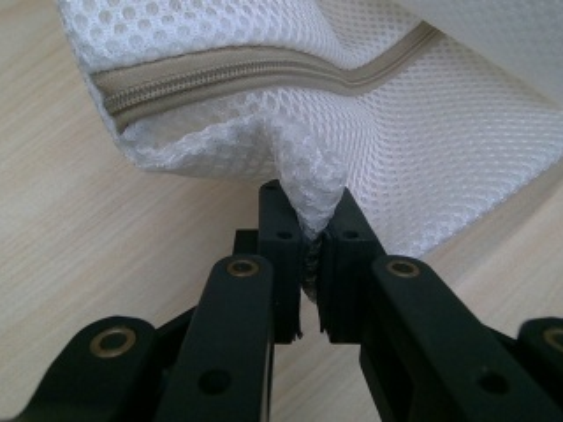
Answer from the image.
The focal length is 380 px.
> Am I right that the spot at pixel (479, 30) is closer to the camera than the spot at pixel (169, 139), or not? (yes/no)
no
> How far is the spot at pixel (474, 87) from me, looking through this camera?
about 169 millimeters
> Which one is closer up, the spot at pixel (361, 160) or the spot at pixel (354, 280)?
the spot at pixel (354, 280)
